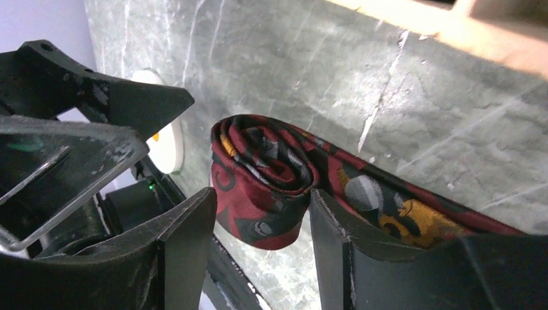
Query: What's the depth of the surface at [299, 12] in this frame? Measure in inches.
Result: 6.2
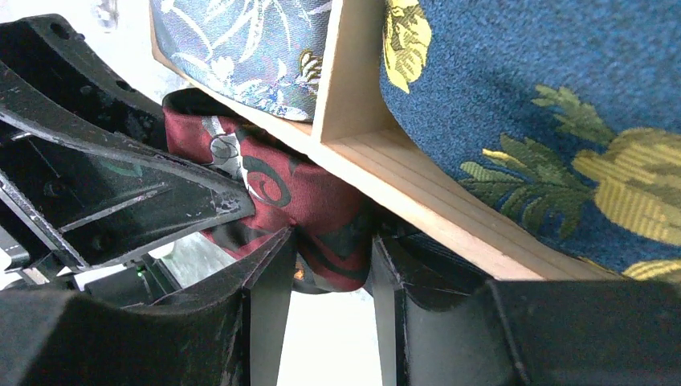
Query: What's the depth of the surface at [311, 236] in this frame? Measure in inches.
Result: 5.4
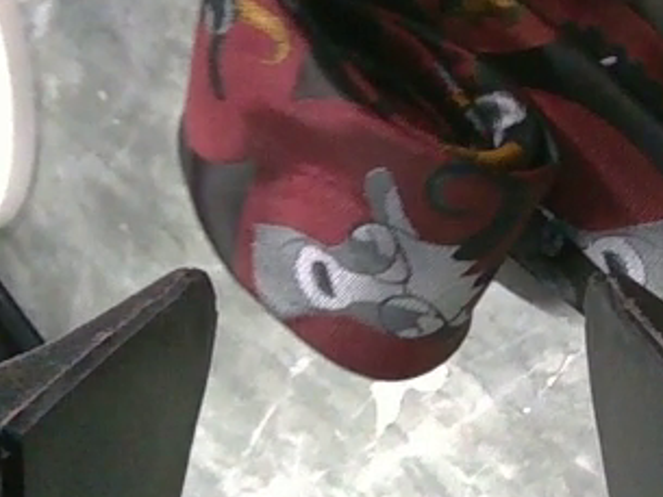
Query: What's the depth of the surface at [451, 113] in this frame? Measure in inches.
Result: 6.9
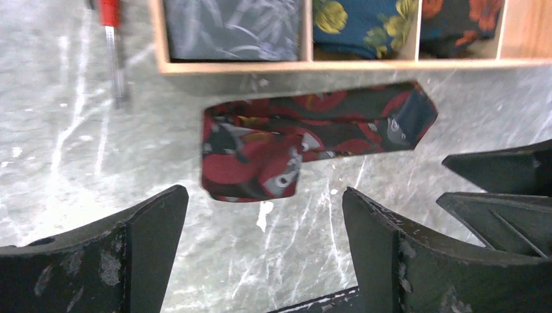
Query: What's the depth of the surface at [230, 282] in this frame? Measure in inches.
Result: 11.7
